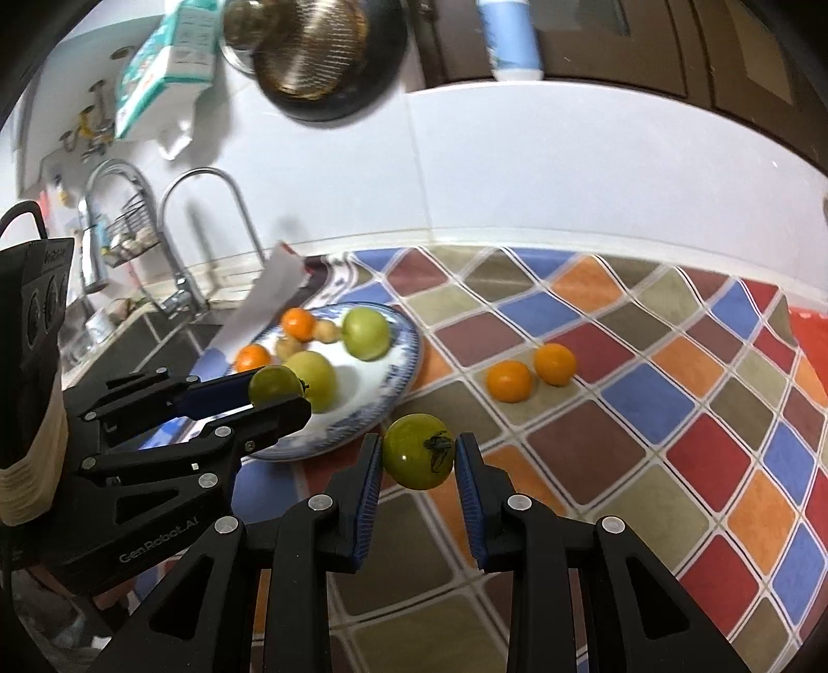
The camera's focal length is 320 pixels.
At what distance from the camera does the green apple at (366, 335) appear? Round it. -> 0.28 m
Give your best guess for how wide the green apple at (366, 335) is. Round it. -> 0.04 m
How far away from the viewer does the blue-and-white plate sit? Round it. -> 0.26 m
